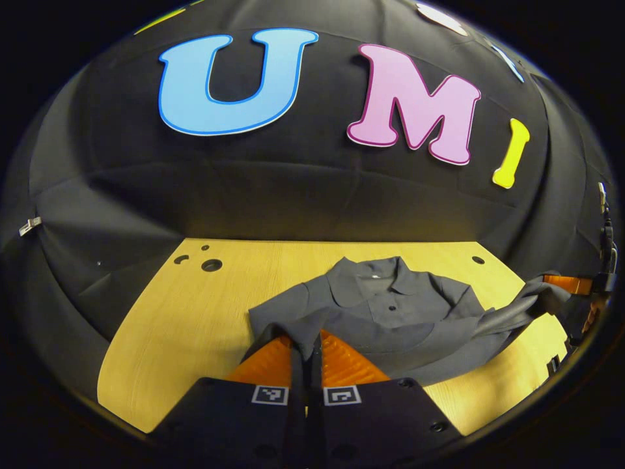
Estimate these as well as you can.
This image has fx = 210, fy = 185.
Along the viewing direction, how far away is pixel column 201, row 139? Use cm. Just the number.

34.0

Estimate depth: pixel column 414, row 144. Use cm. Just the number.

40.2

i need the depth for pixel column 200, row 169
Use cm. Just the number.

38.7

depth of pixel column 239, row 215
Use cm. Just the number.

50.5

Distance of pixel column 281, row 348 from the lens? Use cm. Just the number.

11.0

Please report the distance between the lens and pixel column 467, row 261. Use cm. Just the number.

55.9

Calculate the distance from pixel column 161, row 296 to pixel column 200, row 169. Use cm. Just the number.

32.5

